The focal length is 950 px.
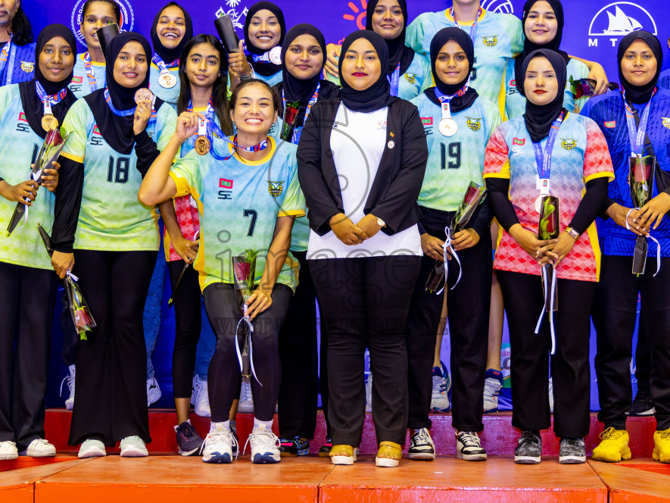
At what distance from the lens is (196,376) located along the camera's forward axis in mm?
4258

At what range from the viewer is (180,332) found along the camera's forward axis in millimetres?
4078

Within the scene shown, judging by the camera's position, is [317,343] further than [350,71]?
Yes

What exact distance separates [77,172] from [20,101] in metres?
0.45

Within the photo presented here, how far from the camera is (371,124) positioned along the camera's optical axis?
3767 millimetres

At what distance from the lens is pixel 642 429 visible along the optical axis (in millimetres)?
4269

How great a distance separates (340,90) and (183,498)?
5.59ft

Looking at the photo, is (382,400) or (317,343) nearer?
(382,400)

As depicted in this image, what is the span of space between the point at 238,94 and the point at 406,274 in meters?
0.98

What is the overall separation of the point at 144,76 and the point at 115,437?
1.52 metres

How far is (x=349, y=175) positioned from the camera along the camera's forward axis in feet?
12.2

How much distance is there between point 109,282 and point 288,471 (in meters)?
1.12

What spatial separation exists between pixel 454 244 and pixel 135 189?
134 cm

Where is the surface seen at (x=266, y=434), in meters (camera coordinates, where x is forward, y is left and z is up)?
(3.74, 0.27, -0.71)

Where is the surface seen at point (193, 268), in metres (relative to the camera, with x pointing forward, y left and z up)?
(4.05, 0.60, -0.07)

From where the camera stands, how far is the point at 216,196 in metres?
3.83

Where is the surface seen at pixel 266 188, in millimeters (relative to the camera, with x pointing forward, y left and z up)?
(3832, 277, 255)

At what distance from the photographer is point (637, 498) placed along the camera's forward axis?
10.6 ft

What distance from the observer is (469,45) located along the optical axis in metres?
3.96

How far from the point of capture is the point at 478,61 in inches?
168
